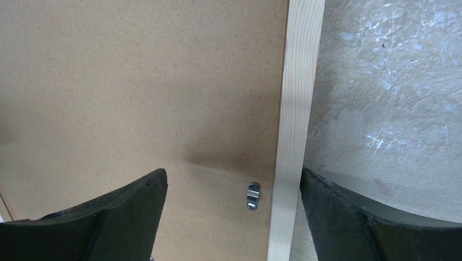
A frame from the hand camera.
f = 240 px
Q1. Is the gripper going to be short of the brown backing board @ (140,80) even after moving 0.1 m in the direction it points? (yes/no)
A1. No

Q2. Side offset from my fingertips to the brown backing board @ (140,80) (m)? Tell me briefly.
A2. About 0.061 m to the left, I think.

